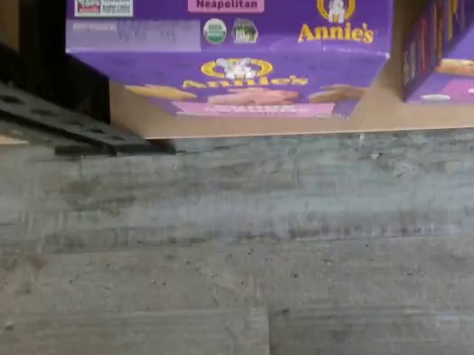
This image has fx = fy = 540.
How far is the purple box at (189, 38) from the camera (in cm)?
22.5
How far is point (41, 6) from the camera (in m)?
0.37
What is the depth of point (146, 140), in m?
0.45
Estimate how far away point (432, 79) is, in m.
0.34
